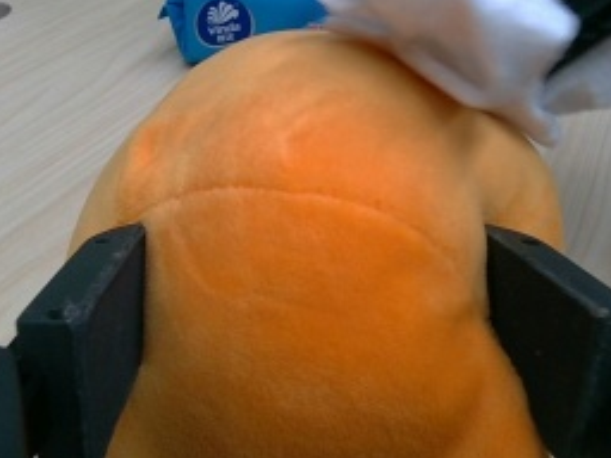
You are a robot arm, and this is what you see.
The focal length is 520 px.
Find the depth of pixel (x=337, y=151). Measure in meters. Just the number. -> 0.08
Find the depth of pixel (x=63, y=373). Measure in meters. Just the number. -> 0.06
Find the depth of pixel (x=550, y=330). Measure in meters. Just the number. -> 0.08
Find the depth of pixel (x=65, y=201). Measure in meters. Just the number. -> 0.23
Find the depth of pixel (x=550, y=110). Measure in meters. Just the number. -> 0.11
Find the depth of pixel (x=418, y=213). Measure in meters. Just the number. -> 0.08
